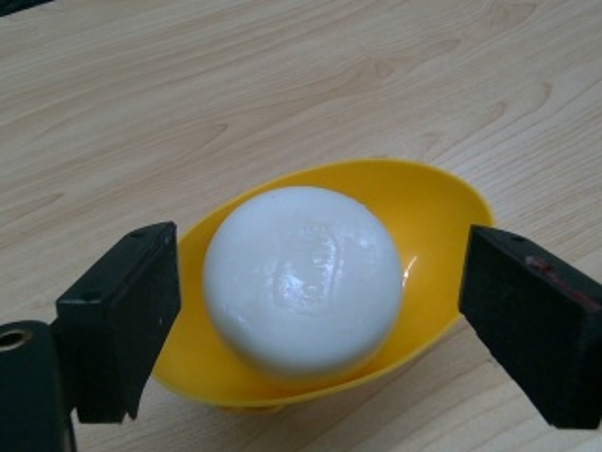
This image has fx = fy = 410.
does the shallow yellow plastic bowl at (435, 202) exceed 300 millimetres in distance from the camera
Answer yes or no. no
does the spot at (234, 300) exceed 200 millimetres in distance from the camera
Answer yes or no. no
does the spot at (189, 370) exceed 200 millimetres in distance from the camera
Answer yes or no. no
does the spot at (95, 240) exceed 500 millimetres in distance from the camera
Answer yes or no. no
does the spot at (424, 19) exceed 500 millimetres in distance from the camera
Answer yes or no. no
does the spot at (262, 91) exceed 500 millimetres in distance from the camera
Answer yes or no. no
